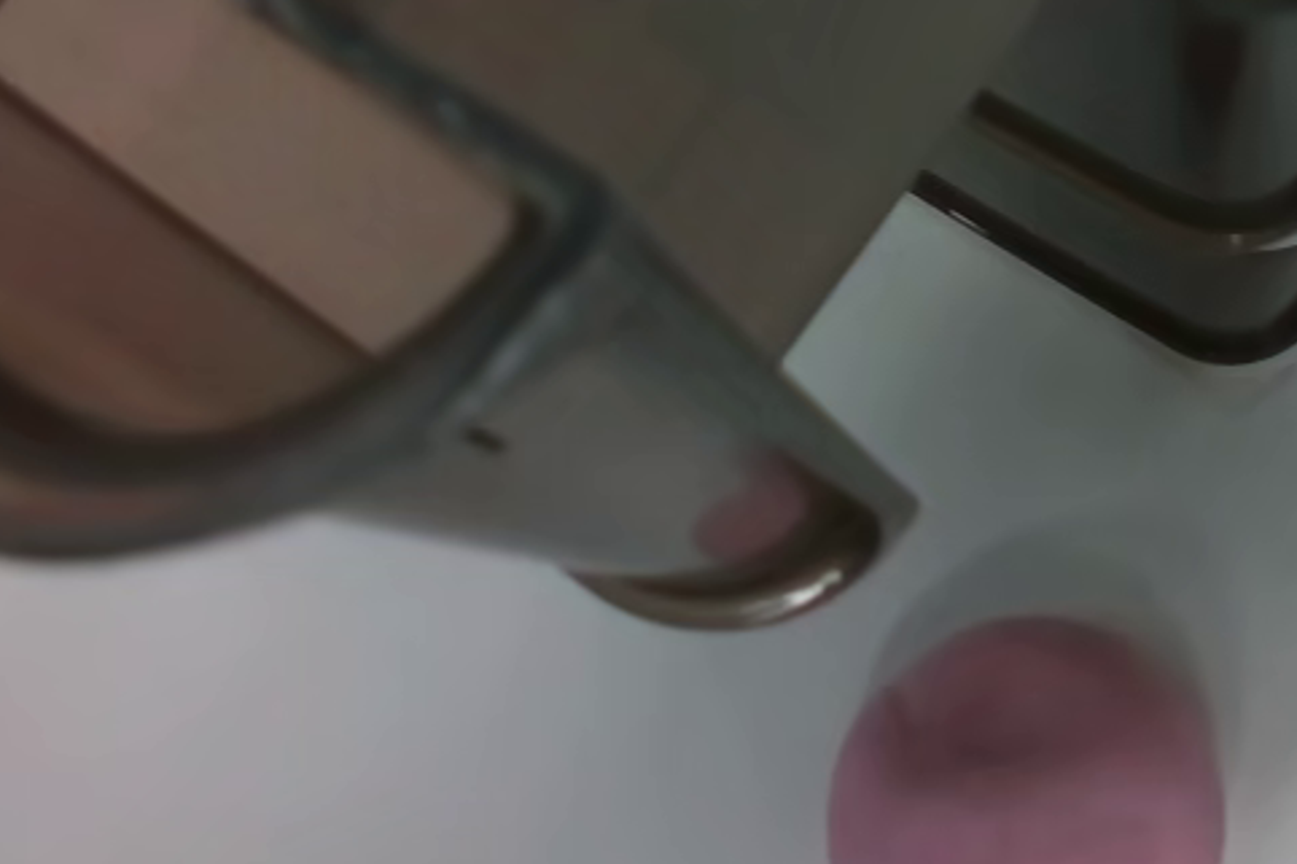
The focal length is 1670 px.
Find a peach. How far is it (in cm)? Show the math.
Position in the image: (1023, 808)
Opposite edges: (826, 829), (1222, 789)
Size in pixels = sqrt((1222 - 826)^2 + (829 - 789)^2) = 398 px
True size: about 7.7 cm
Depth = focal length * true size / size in pixels = 1670 * 7.7 / 398 = 32.3 cm
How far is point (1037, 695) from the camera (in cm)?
32.7
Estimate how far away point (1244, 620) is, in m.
0.33
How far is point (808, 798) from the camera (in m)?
0.34
